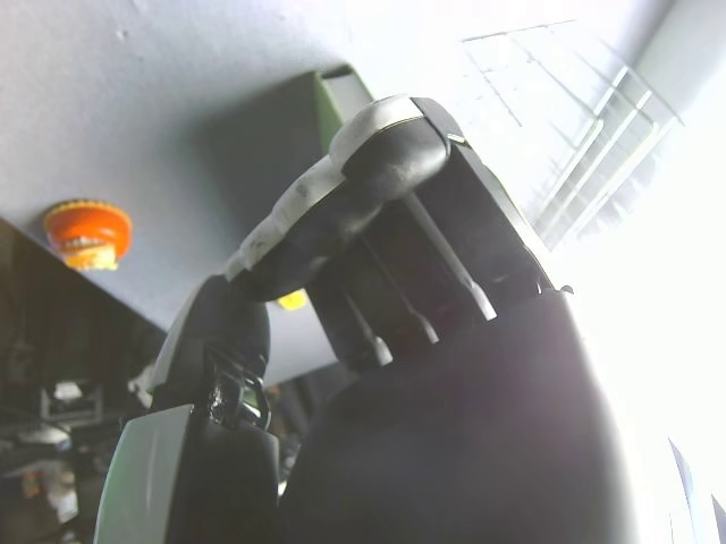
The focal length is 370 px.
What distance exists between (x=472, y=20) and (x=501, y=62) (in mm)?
60

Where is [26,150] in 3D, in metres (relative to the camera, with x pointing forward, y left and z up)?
(0.237, 0.236, 0.091)

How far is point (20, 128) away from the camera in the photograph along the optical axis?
0.226m

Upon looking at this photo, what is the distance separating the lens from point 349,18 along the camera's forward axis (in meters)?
0.254

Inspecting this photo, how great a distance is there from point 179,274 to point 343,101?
0.861ft

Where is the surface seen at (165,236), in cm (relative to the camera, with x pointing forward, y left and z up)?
(34.8, 20.8, 5.0)

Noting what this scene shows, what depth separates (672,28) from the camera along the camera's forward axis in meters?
0.378

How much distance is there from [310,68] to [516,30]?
0.182 metres

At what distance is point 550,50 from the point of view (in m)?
0.349

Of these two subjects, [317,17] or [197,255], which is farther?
[197,255]

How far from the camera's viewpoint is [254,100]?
0.275 m

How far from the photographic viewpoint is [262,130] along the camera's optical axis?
0.298 metres

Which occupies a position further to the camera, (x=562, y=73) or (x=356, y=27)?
(x=562, y=73)

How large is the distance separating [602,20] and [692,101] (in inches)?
5.48

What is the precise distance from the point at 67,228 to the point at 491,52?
0.370 m

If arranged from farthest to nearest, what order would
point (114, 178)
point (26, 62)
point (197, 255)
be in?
point (197, 255) → point (114, 178) → point (26, 62)

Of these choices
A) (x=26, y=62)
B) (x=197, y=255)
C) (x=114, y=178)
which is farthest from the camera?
(x=197, y=255)

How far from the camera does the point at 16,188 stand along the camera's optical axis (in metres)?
0.254

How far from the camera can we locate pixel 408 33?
280 mm

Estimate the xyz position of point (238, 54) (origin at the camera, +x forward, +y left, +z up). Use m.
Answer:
(0.245, 0.099, 0.155)

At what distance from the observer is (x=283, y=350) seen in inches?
29.07

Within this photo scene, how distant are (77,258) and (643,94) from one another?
58.8 cm

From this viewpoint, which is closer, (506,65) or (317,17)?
(317,17)
